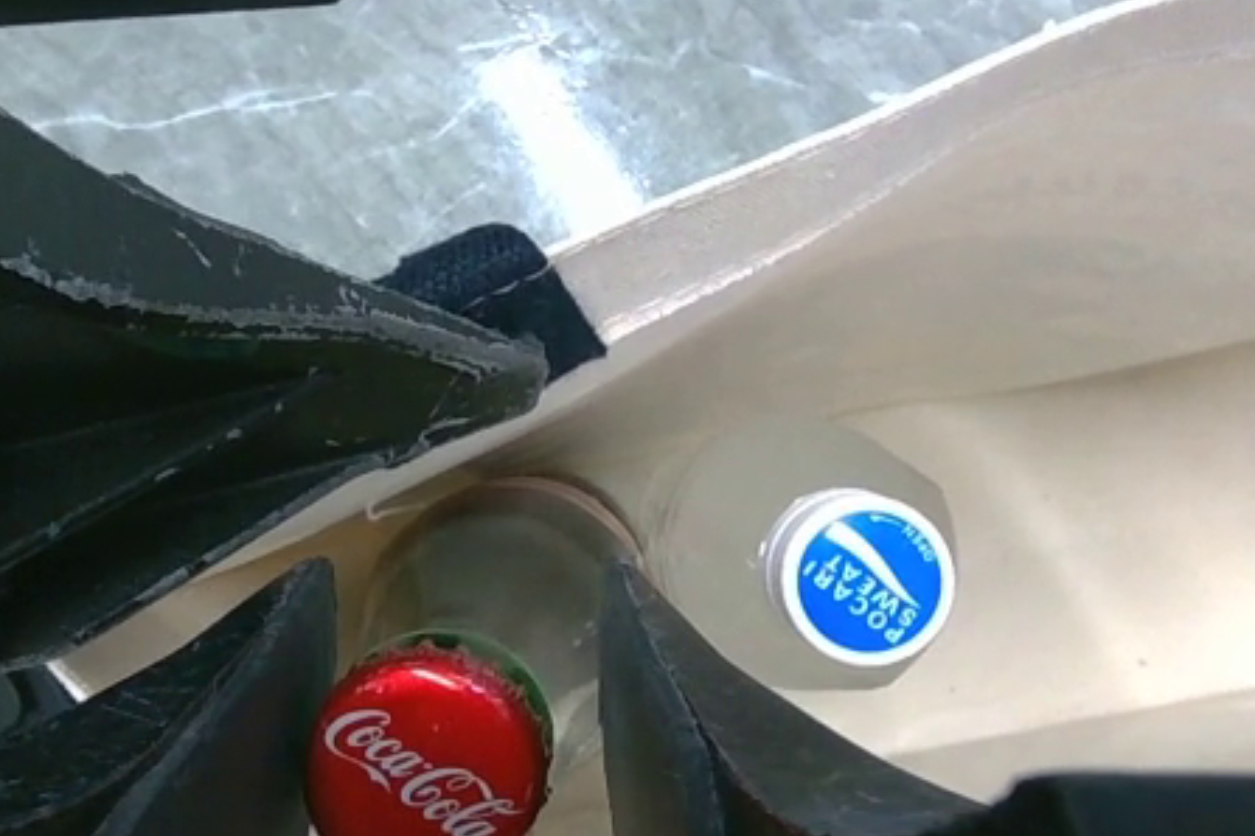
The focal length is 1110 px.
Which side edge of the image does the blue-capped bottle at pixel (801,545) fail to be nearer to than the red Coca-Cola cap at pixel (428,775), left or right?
left

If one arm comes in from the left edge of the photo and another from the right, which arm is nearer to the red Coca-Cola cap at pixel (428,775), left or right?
left

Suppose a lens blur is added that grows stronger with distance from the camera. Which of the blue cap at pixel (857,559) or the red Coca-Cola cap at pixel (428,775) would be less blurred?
the red Coca-Cola cap

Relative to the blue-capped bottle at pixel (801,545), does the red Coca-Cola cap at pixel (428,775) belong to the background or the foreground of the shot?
the foreground

